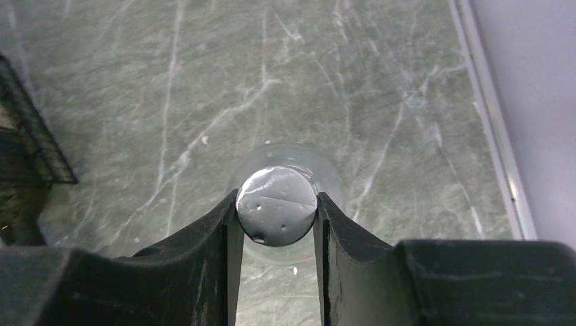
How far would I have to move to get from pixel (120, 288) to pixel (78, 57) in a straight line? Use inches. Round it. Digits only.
17
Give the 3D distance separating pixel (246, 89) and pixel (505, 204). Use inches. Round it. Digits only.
13
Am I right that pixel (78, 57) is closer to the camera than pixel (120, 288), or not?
no
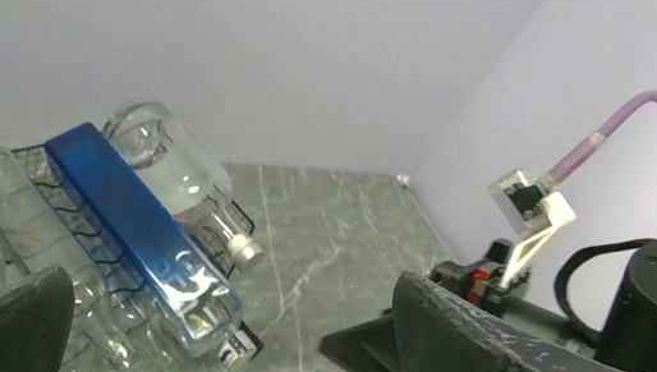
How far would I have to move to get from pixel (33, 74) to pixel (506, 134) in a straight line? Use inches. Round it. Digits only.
31
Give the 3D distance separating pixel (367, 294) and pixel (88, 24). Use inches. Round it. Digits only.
22
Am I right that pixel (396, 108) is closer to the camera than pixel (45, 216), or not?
no
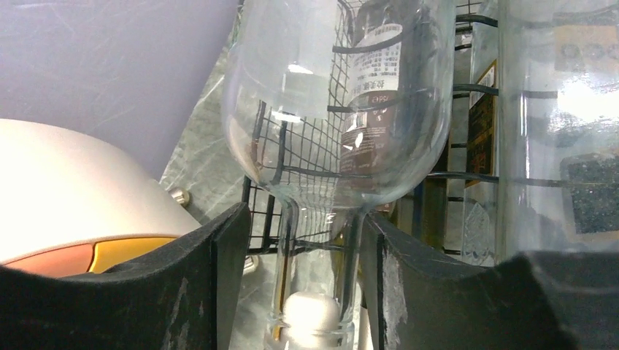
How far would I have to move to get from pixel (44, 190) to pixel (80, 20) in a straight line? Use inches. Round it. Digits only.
8
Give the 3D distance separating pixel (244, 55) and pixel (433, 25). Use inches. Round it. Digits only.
3
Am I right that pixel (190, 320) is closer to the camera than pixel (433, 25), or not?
yes
